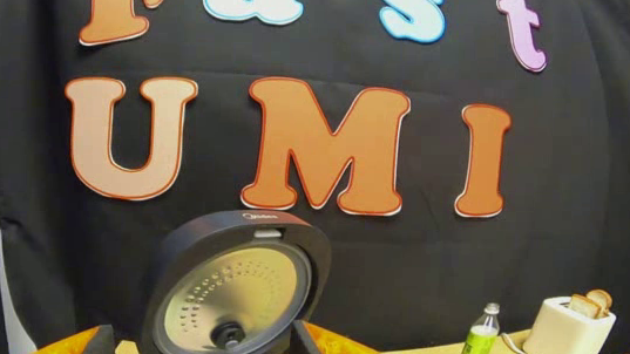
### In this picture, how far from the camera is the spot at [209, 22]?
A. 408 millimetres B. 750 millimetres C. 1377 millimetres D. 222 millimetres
B.

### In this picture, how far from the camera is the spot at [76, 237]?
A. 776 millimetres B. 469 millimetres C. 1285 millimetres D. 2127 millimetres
A.

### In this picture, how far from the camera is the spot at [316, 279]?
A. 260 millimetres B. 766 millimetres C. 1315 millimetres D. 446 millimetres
D.

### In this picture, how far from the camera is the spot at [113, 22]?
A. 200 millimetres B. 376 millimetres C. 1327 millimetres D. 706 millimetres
D.

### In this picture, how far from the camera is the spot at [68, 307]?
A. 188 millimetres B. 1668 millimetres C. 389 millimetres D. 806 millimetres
D.

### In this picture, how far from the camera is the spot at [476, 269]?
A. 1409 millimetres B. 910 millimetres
B.

